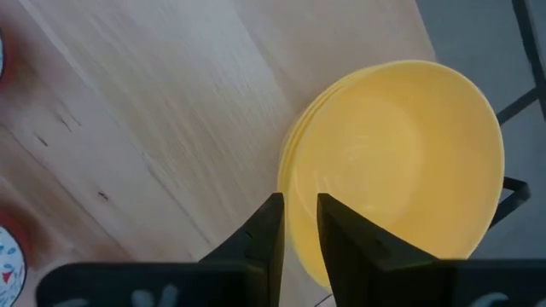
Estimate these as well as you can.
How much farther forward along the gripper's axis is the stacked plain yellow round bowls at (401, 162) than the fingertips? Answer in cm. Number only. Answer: 6.5
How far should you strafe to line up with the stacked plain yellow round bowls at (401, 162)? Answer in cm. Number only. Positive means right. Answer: +6.9
